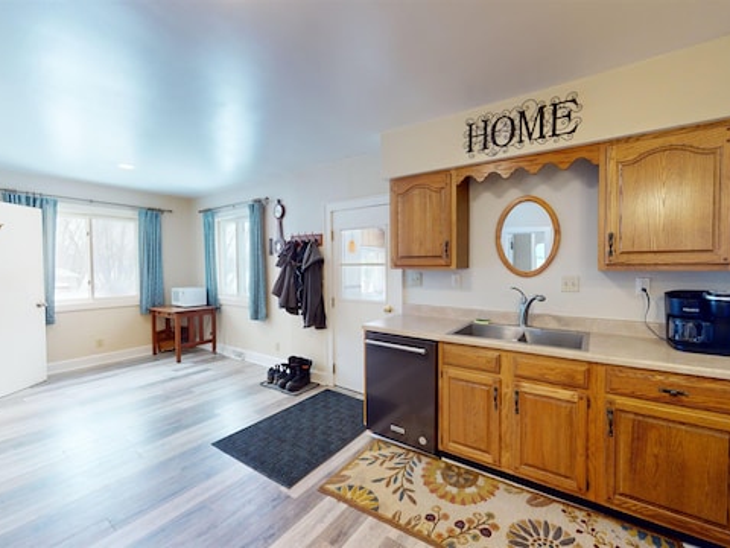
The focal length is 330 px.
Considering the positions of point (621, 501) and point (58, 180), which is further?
point (58, 180)

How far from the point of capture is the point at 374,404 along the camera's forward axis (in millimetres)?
2638

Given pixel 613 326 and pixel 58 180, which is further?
pixel 58 180

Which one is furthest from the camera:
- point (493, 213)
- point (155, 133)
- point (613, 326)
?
point (155, 133)

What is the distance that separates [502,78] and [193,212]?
537 cm

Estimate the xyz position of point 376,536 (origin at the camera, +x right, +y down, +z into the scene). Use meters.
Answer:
(0.08, 1.36, 1.73)

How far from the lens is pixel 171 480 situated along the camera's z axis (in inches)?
91.5

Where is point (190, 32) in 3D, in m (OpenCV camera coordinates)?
(-0.80, -1.14, 1.68)

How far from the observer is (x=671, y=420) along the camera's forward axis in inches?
57.1

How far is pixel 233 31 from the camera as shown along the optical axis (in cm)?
165

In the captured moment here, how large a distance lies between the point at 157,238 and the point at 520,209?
17.2ft

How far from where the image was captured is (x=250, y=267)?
15.8ft

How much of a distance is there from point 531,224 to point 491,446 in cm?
158

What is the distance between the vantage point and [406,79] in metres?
1.98

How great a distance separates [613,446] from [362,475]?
1514 millimetres

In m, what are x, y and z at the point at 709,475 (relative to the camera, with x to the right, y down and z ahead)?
(1.61, 0.94, 1.36)

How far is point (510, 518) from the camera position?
1.74 m

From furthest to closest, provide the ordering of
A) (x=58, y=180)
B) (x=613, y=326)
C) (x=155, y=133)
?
(x=58, y=180)
(x=155, y=133)
(x=613, y=326)

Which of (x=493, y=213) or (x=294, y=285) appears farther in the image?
(x=294, y=285)

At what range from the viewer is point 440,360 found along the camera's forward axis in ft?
7.38

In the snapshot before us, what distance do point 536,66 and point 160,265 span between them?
5587 mm

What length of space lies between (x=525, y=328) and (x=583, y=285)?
1.62 ft

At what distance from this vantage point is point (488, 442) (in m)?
2.04
